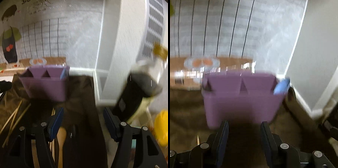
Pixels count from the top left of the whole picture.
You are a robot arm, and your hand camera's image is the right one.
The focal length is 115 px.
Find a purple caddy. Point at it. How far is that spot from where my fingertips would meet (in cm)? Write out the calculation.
Where the fingertips would meet: at (243, 123), depth ≈ 13.1 cm
Purple caddy: at (241, 98), depth ≈ 22.3 cm
Forward = object depth − fingertip depth = 22.3 − 13.1 = 9.2 cm
Right of the fingertips ≈ -0.4 cm
Down from the fingertips ≈ -2.5 cm
Straight-line distance = √(forward² + right² + down²) = √(9.2² + (-0.4)² + (-2.5)²) = 9.5 cm
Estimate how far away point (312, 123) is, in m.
0.276
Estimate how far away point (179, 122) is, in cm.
25.2
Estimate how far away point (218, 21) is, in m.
0.268
